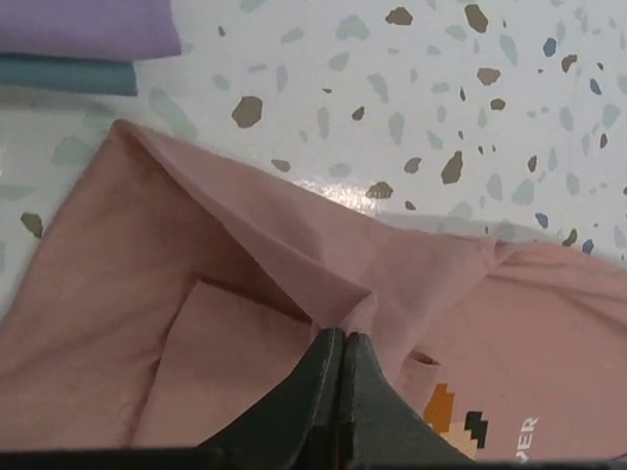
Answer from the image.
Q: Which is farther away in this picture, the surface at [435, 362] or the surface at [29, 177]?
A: That's the surface at [435, 362].
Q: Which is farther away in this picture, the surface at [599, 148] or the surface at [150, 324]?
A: That's the surface at [599, 148].
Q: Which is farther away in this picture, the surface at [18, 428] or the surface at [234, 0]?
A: That's the surface at [234, 0].
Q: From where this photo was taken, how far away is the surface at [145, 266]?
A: Roughly 273 millimetres.
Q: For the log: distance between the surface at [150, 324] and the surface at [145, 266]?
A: They're about 29 millimetres apart.
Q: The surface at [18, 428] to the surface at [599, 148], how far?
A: 422 millimetres or so.
